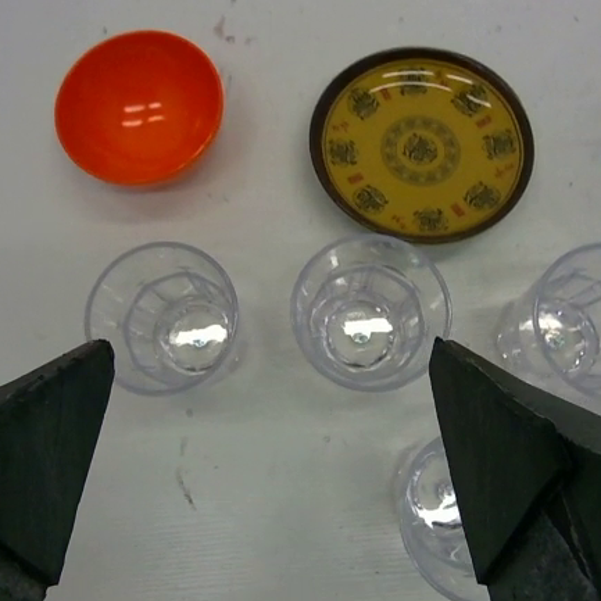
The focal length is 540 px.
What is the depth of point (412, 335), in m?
0.363
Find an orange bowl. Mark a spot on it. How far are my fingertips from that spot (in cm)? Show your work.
Where the fingertips would meet: at (266, 379), depth ≈ 14.8 cm
Orange bowl: at (140, 99), depth ≈ 38.1 cm
Ahead = object depth − fingertip depth = 38.1 − 14.8 = 23.3 cm
Right of the fingertips ≈ -10.2 cm
Down from the fingertips ≈ -16.0 cm
Total distance = √(ahead² + right² + down²) = √(23.3² + (-10.2)² + (-16.0)²) = 30.0 cm
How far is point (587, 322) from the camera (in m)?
0.355
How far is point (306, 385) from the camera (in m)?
0.360
